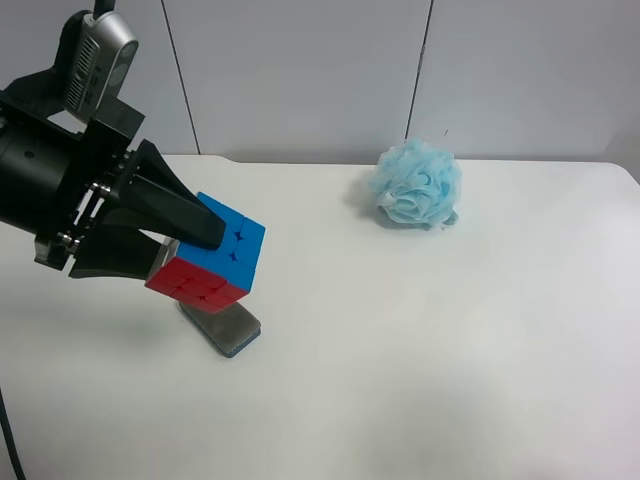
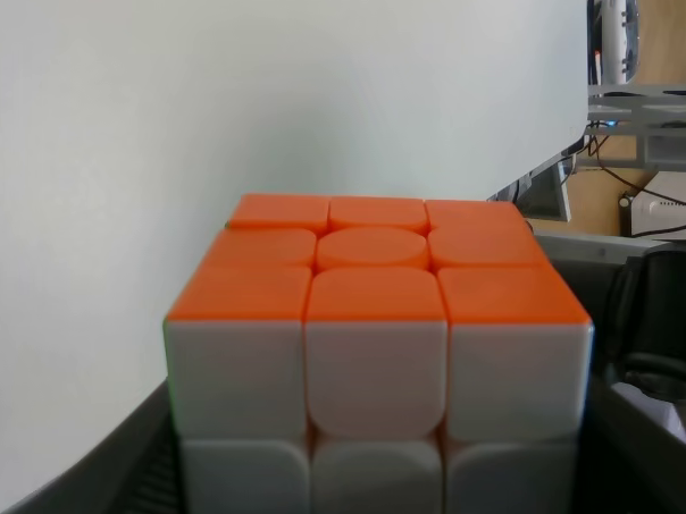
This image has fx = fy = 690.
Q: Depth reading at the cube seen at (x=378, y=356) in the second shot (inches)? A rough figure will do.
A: 3 inches, roughly.
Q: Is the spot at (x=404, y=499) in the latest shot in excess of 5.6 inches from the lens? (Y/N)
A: N
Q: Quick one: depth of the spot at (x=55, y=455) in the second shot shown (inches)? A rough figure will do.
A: 13 inches or so.
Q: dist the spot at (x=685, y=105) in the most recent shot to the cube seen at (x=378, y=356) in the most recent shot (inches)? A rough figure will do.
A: It's about 43 inches.
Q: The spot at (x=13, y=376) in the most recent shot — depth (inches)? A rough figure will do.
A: Its depth is about 12 inches.
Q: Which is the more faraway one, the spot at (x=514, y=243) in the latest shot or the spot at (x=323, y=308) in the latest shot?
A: The spot at (x=514, y=243) in the latest shot is further away.
